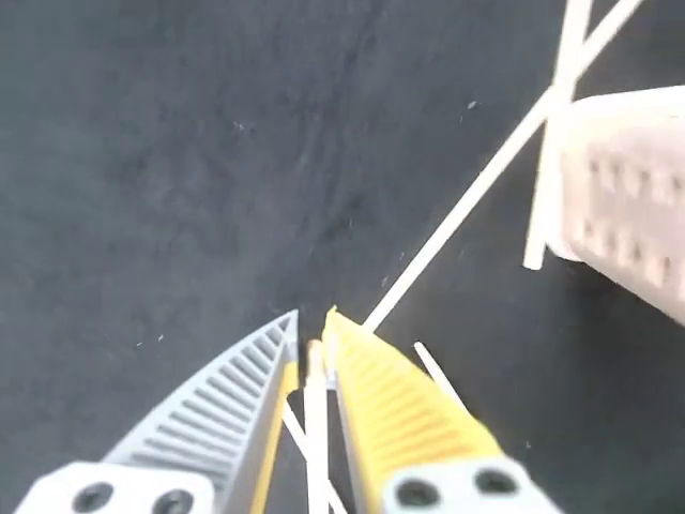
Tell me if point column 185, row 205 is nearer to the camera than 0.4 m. yep
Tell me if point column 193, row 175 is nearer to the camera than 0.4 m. yep
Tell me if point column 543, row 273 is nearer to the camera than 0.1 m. nope
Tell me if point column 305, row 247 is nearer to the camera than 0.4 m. yep
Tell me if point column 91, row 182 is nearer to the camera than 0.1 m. nope
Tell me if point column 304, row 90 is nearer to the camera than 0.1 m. nope
